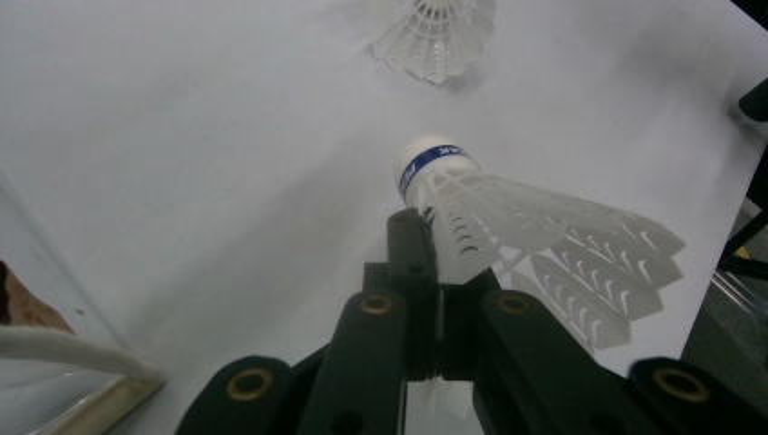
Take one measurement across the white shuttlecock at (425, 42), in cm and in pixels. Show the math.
True span ~ 6.0 cm
Edge pixels: (374, 42), (484, 42)
Apparent span = 484 - 374 = 110 px
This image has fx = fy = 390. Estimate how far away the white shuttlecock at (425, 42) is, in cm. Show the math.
Depth = focal length * true span / apparent span = 390 * 6.0 / 110 = 21.3 cm
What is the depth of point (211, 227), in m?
0.152
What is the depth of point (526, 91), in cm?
23.7
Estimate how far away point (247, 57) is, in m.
0.190
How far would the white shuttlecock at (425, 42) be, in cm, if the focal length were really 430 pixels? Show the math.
Depth = focal length * true span / apparent span = 430 * 6.0 / 110 = 23.5 cm
